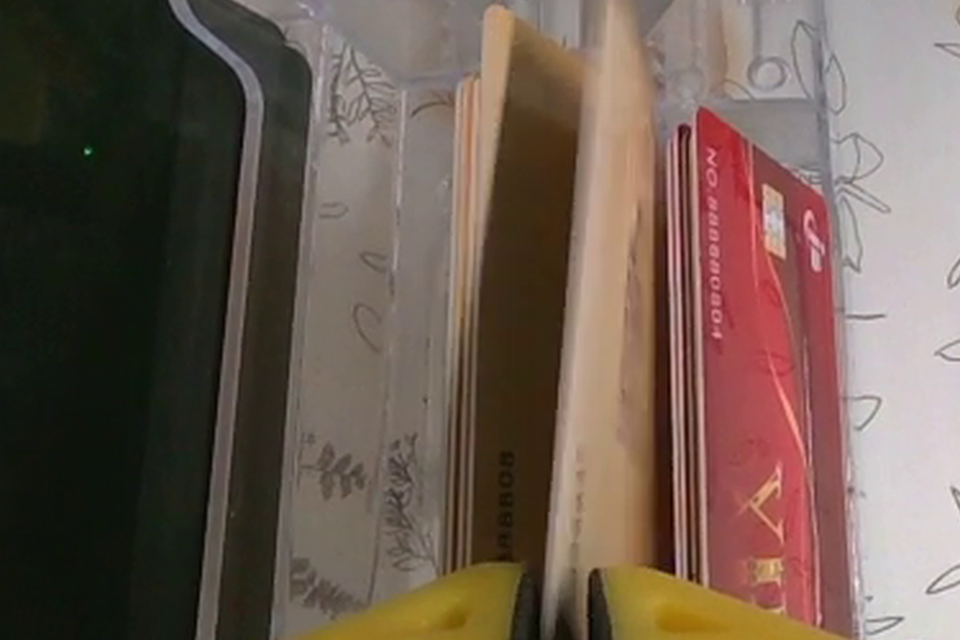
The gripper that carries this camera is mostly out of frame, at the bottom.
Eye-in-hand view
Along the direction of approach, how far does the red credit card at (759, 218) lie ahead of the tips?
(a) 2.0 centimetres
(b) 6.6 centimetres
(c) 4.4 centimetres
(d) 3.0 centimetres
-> (b) 6.6 centimetres
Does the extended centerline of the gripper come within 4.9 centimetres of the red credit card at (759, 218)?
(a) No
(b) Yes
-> (b) Yes
